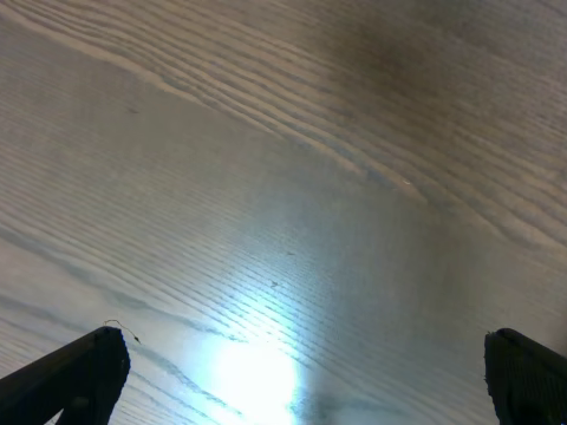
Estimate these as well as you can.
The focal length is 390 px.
<question>Estimate the camera's range to point (82,333).</question>
<answer>Approximately 37.0 centimetres.</answer>
<question>Does the gap between the lens and point (176,138) exceed 15 centimetres?</question>
<answer>Yes.</answer>
<question>What's the 3D distance point (125,92) to point (375,227)?</question>
<answer>Approximately 25.8 centimetres.</answer>
<question>Is the separation between point (125,92) and the camera under 50 centimetres?</question>
<answer>Yes.</answer>
<question>Estimate depth: point (375,227).</question>
<answer>Approximately 33.9 centimetres.</answer>
